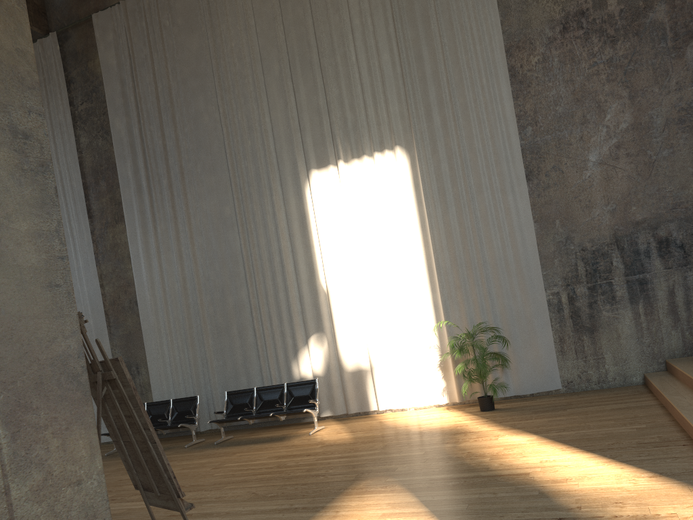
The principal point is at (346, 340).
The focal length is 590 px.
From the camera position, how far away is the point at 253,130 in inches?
426

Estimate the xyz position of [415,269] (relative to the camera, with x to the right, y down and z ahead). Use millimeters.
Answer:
(1148, -1192, 9941)

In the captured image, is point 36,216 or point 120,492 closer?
point 36,216

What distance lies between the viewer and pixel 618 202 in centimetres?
896

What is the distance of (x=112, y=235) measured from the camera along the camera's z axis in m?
12.4

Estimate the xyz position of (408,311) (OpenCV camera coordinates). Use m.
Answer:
(1.05, -0.48, 10.05)

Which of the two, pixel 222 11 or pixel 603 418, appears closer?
pixel 603 418

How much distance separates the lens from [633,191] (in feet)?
29.1

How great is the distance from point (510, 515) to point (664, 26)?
803 cm

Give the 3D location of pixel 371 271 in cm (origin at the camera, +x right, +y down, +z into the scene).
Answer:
(44, -118, 1023)

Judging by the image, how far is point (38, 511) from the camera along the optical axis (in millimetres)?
2878

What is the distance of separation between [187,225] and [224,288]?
145 cm

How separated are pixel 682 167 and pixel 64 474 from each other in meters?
9.01

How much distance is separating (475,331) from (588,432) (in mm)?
2809

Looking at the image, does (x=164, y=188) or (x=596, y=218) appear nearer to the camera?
(x=596, y=218)

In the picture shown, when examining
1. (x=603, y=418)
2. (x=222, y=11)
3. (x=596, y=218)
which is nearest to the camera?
(x=603, y=418)

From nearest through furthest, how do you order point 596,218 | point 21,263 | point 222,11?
point 21,263
point 596,218
point 222,11

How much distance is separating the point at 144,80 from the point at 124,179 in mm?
1949

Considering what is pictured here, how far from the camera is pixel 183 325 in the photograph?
11.7m

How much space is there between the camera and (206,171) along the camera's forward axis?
11.3m

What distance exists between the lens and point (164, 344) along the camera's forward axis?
39.2ft

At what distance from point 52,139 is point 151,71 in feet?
9.18

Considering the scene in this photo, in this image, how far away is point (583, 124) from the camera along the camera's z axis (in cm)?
906
